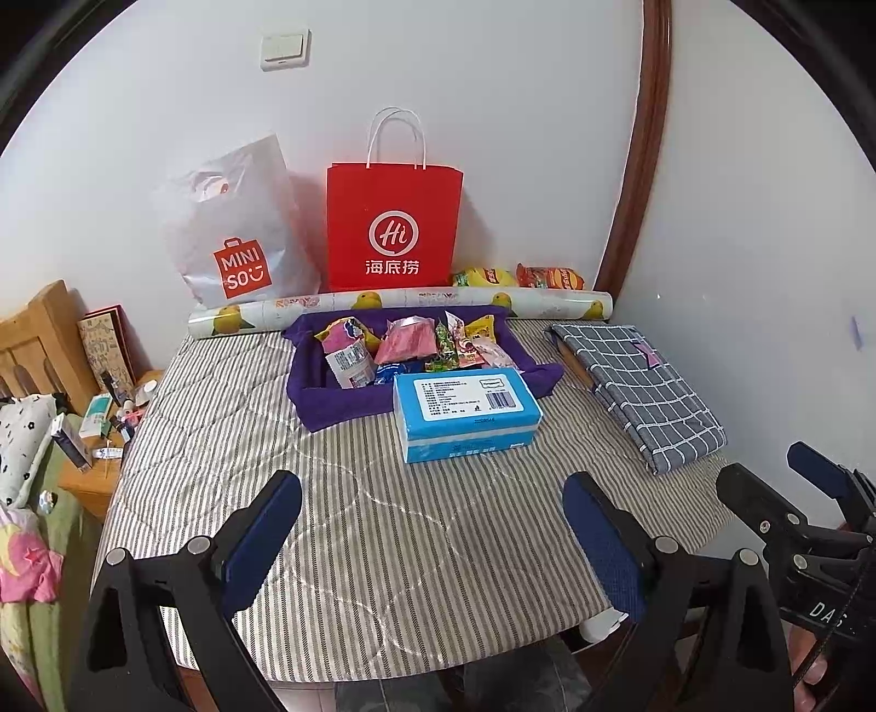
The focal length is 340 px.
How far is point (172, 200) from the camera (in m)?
0.361
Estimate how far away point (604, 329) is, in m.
0.604
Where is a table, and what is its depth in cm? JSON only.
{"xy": [383, 537], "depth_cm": 29.2}
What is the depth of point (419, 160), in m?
0.555
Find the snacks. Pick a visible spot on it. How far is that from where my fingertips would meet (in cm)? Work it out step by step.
Where the fingertips would meet: at (431, 467), depth ~ 13.1 cm
Snacks: at (416, 345), depth ~ 45.0 cm
Forward = object depth - fingertip depth = 45.0 - 13.1 = 31.9 cm
Right of the fingertips ~ -2.0 cm
Down from the fingertips ~ -8.1 cm
Distance = sqrt(forward**2 + right**2 + down**2) = sqrt(31.9**2 + (-2.0)**2 + (-8.1)**2) = 33.0 cm
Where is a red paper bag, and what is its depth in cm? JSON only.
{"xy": [394, 224], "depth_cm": 52.5}
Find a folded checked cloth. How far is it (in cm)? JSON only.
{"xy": [640, 383], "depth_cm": 49.3}
